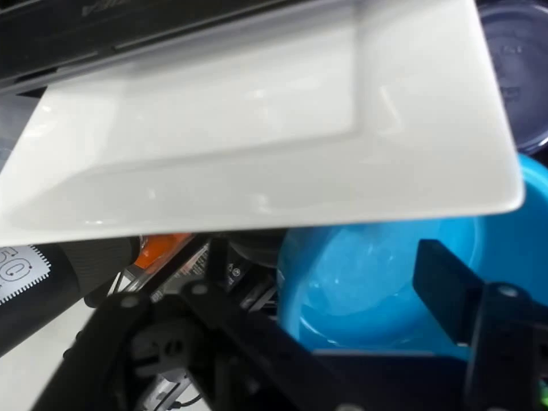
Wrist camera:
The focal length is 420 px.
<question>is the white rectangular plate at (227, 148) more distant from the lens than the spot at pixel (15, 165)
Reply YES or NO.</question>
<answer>NO</answer>
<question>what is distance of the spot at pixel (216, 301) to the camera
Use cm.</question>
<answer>That's 11 cm.</answer>
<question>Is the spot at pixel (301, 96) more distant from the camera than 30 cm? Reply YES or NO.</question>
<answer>NO</answer>
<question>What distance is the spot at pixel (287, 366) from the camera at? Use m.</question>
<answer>About 0.08 m from the camera.</answer>
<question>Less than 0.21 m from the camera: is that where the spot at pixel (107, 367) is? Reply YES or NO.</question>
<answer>YES</answer>
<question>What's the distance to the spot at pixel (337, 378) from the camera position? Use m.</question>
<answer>0.08 m, roughly.</answer>
